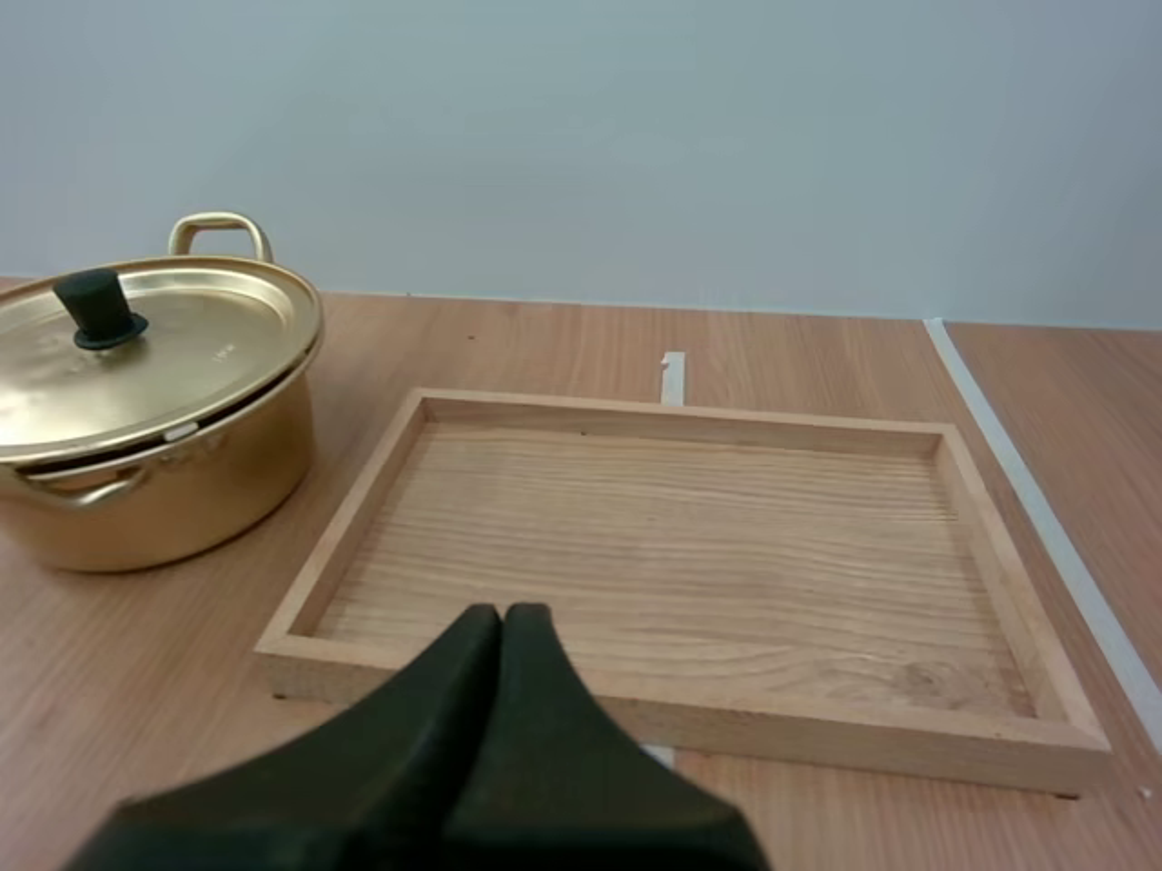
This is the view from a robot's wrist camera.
What is the maximum extent of the wooden tray? Roughly is fine.
26cm
Of the round golden metal lid and the pot, which is a longer way from the camera?
the round golden metal lid
